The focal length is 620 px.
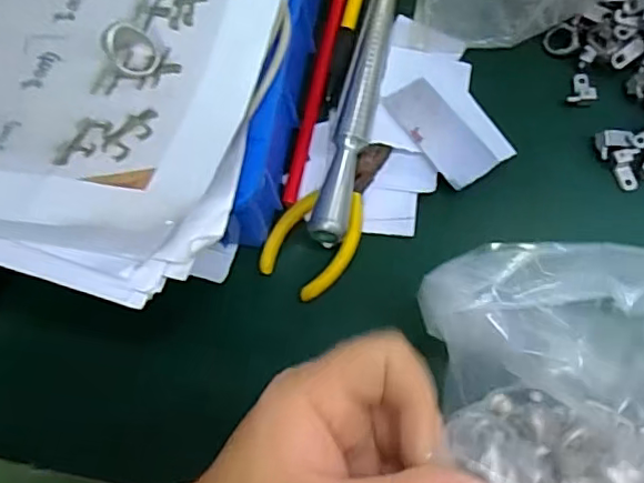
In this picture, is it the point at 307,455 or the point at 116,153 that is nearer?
the point at 307,455

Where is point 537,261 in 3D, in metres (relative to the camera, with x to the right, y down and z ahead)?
(0.101, 0.009, 0.282)

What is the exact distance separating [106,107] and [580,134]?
0.881ft

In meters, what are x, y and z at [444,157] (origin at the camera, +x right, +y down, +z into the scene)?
(0.074, -0.050, 0.368)

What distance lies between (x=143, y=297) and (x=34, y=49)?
0.13 m

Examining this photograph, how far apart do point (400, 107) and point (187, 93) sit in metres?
0.14

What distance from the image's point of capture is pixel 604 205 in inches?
14.22

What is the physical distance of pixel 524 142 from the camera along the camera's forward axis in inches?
14.87

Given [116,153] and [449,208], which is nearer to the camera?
[116,153]

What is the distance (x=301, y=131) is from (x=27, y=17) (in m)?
0.15

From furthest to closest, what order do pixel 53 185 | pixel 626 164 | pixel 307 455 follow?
pixel 626 164, pixel 53 185, pixel 307 455

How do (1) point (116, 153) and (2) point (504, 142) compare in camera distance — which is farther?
(2) point (504, 142)

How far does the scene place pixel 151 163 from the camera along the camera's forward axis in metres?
0.27

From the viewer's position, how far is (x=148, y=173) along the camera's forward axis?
0.27 m

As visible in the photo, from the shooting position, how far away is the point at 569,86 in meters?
0.39

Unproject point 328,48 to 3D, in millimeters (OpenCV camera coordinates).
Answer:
(5, -123, 408)

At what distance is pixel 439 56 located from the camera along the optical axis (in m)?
0.40

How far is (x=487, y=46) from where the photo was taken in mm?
402

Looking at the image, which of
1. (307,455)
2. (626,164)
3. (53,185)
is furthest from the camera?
(626,164)

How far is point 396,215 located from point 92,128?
0.552ft

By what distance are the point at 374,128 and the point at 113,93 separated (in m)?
0.15

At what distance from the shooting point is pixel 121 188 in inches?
10.29

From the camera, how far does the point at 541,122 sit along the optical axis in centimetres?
38.1
